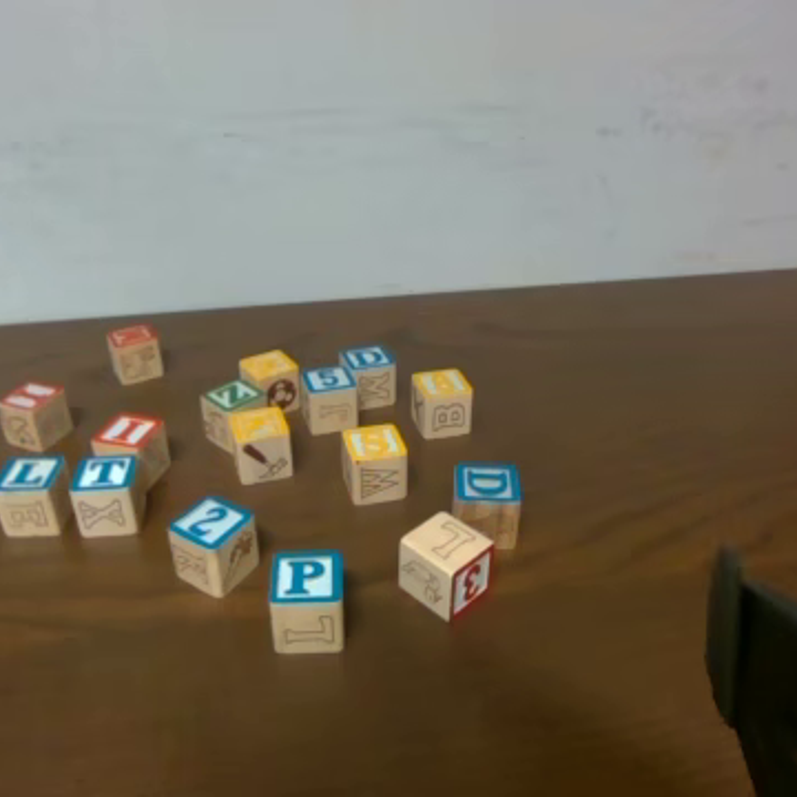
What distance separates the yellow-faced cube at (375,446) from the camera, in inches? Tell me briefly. Along the camera's viewing axis, the yellow-faced cube at (375,446) is 15 inches out.
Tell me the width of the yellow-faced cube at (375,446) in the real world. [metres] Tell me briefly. For the yellow-faced cube at (375,446), the width is 0.03 metres.
